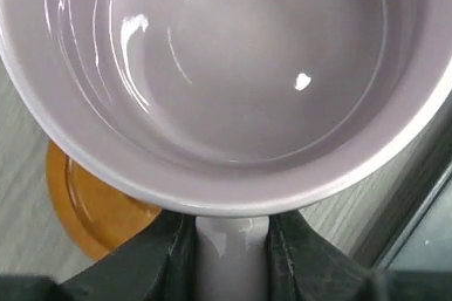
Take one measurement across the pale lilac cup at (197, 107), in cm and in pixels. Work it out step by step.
Actual span ≈ 7.4 cm
Edges: (28, 107), (438, 107)
Span in pixels = 438 - 28 = 410 px
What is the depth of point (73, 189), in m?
0.24
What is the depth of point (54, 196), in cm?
24.5
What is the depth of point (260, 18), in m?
0.12
